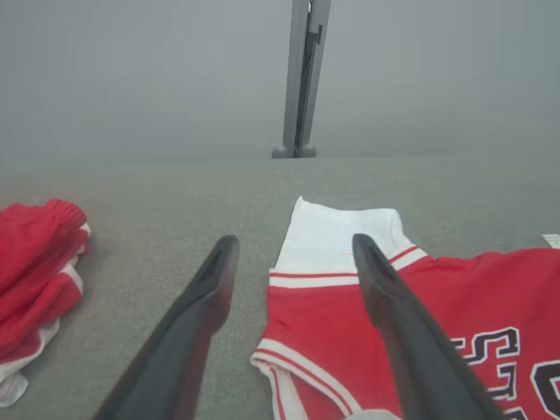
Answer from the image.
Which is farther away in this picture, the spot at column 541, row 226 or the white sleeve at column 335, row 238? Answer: The spot at column 541, row 226
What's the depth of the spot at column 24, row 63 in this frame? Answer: ~0.521 m
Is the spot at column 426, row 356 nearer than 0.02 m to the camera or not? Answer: No
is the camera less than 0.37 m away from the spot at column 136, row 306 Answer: Yes
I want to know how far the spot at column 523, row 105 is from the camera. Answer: ~0.714 m
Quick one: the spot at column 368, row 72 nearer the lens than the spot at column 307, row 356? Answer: No
